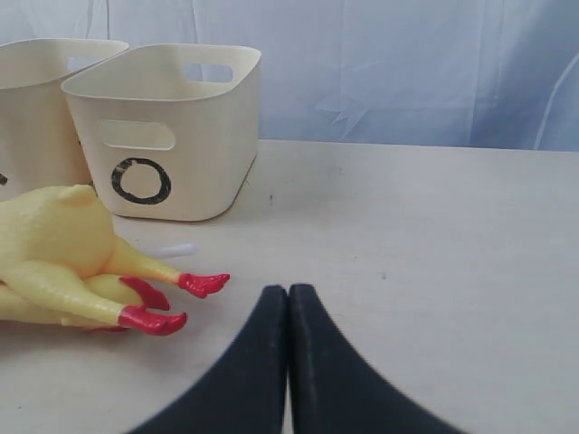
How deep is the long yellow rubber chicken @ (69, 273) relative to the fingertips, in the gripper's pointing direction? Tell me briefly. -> It's 175 mm.
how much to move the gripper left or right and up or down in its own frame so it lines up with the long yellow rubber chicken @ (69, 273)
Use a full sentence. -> It's 150 mm left and 87 mm down in the gripper's frame.
